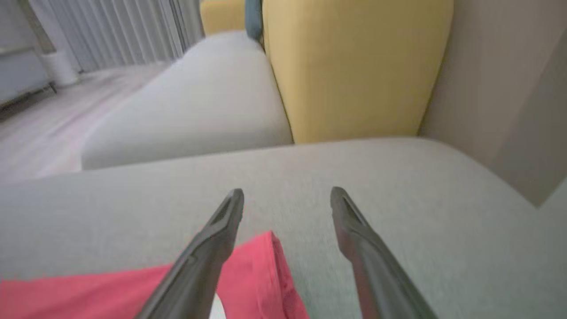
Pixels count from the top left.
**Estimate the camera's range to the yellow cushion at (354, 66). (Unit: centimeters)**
42.2 centimeters

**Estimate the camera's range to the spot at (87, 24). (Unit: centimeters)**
280.7 centimeters

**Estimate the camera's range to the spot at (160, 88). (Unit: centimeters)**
78.4 centimeters

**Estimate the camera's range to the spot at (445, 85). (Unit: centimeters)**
46.2 centimeters

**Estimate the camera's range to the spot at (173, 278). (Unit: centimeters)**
6.3 centimeters

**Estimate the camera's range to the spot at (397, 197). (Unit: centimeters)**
28.2 centimeters

